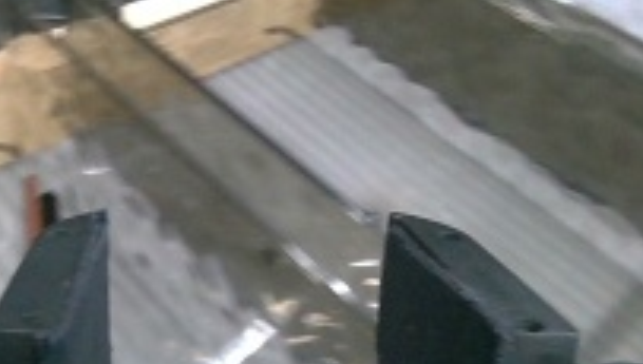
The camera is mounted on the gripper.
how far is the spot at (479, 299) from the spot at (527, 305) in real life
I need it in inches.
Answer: 0.2 inches
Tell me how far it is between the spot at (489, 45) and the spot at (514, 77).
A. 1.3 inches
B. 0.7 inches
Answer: B.
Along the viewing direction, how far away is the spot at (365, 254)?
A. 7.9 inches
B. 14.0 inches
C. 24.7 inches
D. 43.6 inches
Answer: A.
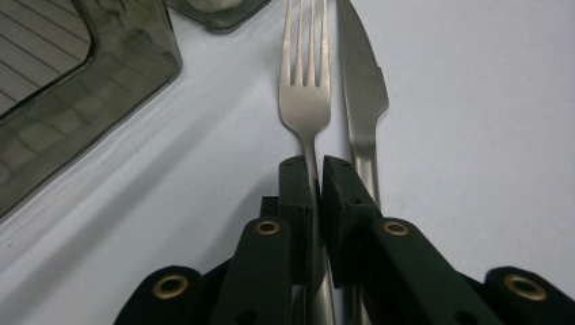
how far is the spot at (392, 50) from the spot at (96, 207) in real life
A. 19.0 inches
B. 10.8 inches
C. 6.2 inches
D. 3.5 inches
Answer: C.
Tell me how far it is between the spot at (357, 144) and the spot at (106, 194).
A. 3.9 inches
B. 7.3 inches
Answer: A.
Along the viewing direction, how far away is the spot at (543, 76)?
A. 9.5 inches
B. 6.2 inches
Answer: B.
